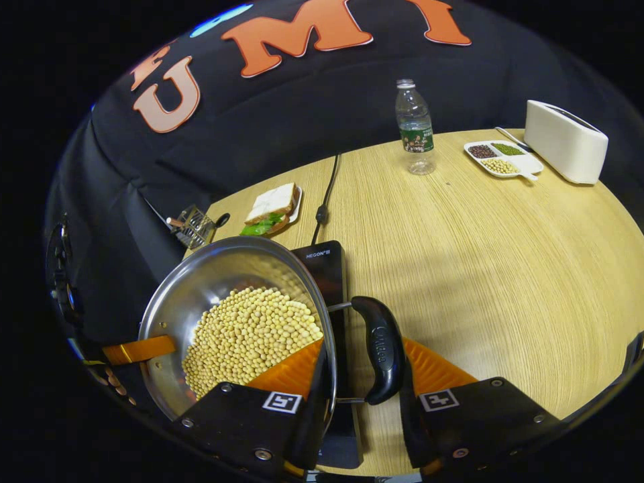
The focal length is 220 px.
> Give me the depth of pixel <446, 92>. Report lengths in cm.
About 40.7 cm from the camera.
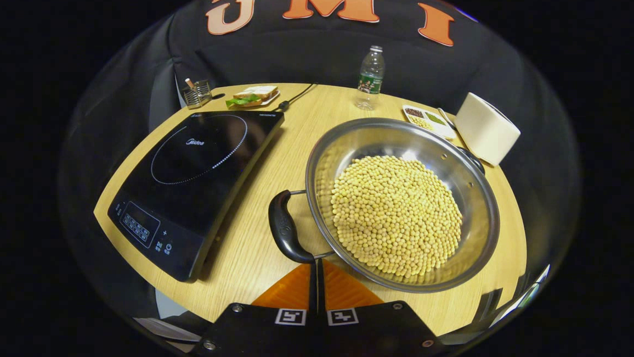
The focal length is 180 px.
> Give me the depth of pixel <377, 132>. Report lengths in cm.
About 26.8 cm from the camera.
